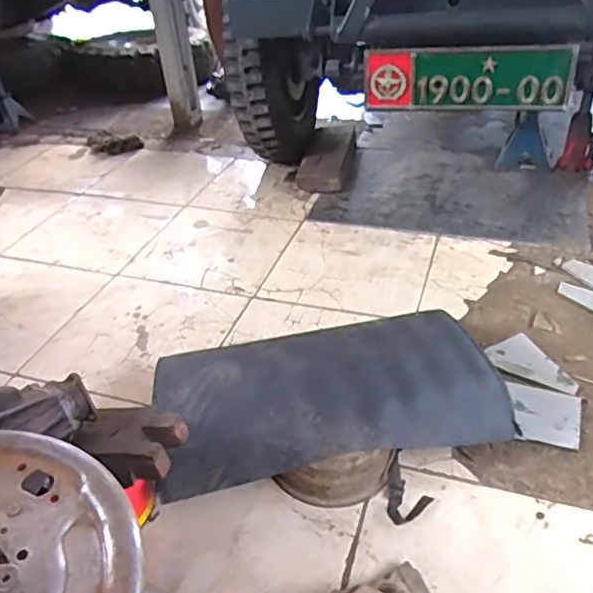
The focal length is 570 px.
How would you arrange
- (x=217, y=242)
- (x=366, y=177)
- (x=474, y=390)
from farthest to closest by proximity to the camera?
(x=366, y=177)
(x=217, y=242)
(x=474, y=390)

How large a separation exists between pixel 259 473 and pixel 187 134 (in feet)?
5.088

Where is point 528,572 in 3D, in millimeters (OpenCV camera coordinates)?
(339, 403, 832)

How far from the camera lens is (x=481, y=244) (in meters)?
1.485

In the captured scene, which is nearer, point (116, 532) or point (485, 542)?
point (116, 532)

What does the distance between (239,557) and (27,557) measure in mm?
442

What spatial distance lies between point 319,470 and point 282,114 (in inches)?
46.85

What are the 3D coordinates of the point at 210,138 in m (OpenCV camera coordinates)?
(-0.316, -0.581, 2.100)

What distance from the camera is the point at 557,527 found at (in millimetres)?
885

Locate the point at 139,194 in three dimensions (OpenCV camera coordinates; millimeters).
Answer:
(-498, -324, 1810)

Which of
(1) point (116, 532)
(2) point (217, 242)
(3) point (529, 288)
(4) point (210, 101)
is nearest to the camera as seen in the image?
(1) point (116, 532)

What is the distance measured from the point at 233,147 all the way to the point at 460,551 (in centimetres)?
159.0

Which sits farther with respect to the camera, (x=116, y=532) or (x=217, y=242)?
(x=217, y=242)

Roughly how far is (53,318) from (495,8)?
46.62 inches

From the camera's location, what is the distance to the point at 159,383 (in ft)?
3.317

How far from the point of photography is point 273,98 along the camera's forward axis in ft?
5.420

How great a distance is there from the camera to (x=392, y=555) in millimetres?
858

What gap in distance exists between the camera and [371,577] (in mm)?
836

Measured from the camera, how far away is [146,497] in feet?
2.989

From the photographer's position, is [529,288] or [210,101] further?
[210,101]

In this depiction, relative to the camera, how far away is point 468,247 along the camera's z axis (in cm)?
148.3

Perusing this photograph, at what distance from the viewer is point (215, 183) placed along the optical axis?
182.7 centimetres

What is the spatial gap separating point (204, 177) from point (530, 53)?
1.045m
